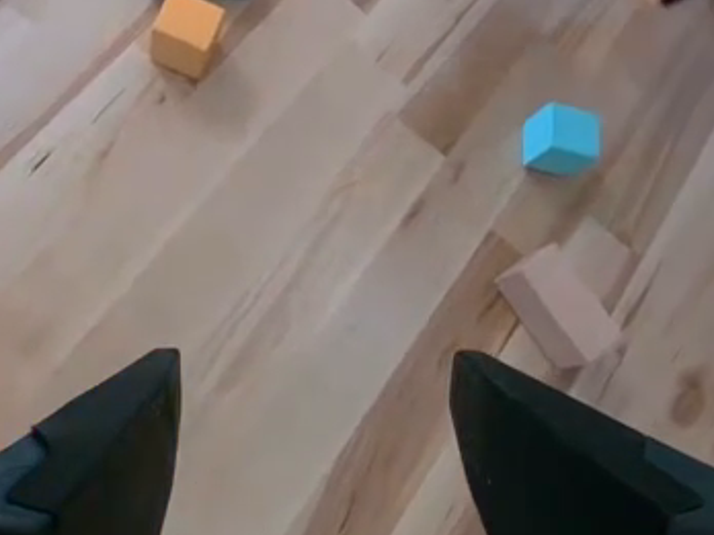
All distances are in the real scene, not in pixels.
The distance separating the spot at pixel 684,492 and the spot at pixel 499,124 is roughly 373 mm.
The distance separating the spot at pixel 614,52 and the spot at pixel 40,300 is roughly 394 mm.
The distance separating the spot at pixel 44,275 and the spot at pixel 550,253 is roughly 266 mm.
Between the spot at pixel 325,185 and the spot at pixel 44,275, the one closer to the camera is the spot at pixel 44,275.
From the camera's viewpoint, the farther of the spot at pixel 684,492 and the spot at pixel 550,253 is the spot at pixel 550,253.
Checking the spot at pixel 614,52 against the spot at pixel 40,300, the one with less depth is the spot at pixel 40,300.
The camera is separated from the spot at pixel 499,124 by 421 mm.
